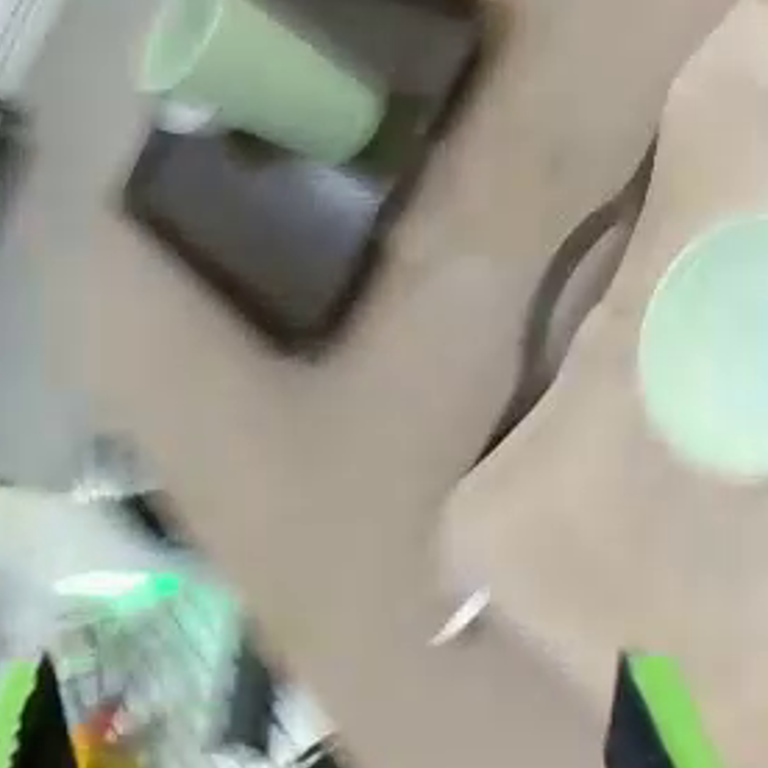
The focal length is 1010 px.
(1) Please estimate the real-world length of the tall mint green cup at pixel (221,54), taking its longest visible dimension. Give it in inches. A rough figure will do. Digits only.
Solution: 7
